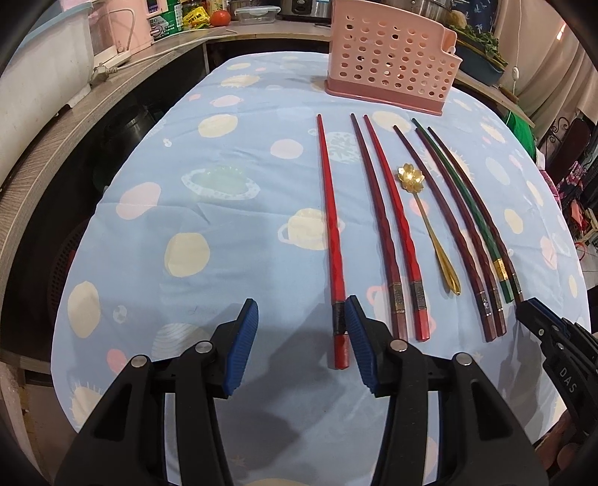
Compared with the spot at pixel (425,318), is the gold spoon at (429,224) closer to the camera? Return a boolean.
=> false
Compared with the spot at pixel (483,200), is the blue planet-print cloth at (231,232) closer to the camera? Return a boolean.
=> true
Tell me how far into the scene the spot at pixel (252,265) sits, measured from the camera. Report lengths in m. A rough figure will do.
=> 0.14 meters
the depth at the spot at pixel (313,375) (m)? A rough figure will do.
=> 0.11 meters
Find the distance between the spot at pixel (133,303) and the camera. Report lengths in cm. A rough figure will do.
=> 12 centimeters
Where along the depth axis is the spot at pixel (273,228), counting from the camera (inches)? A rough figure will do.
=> 6 inches
